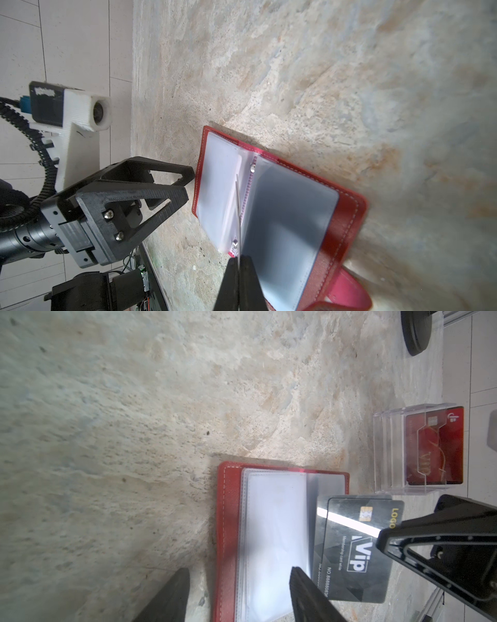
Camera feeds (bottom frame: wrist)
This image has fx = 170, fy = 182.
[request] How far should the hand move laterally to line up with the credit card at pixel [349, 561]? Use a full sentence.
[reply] The side-to-side move that centers the gripper on the credit card at pixel [349, 561] is 9.5 cm to the right.
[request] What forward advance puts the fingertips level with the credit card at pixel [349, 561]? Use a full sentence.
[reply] Along the gripper's pointing direction, the credit card at pixel [349, 561] lies ahead of the fingertips by 3.9 cm.
